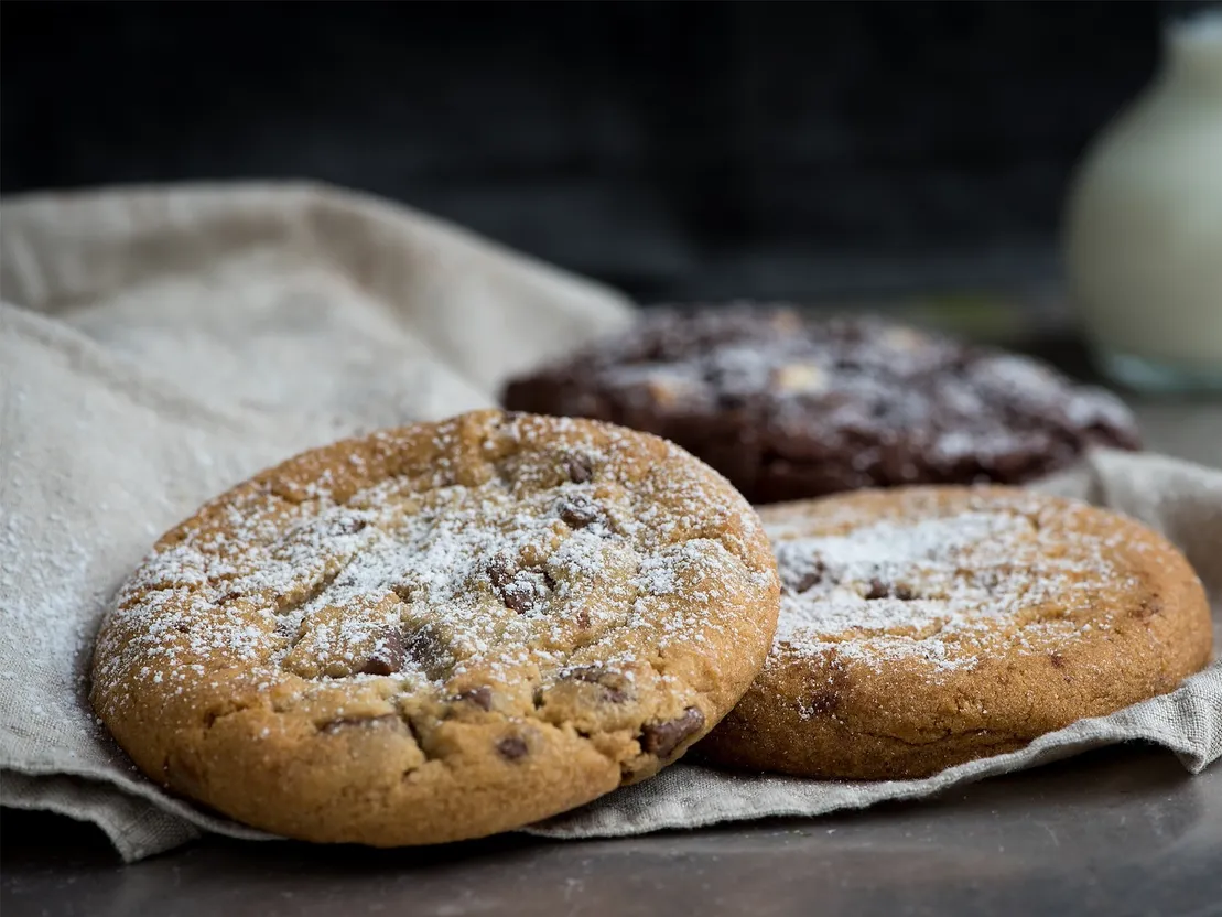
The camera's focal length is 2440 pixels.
> From this vantage point, how far off is the dark chocolate cookie at column 832, row 401?
36.1 cm
> Which object, the spot at pixel column 22, row 693 or the spot at pixel column 6, row 47, has more distance to the camera?
the spot at pixel column 6, row 47
> closer one? the spot at pixel column 170, row 470 / the spot at pixel column 133, row 639
the spot at pixel column 133, row 639
> How long would a straight line from the dark chocolate cookie at column 832, row 401 to the spot at pixel column 170, row 470 be?
10.1 cm
> need distance the spot at pixel column 6, row 47 to the spot at pixel column 22, row 693
22.6 cm
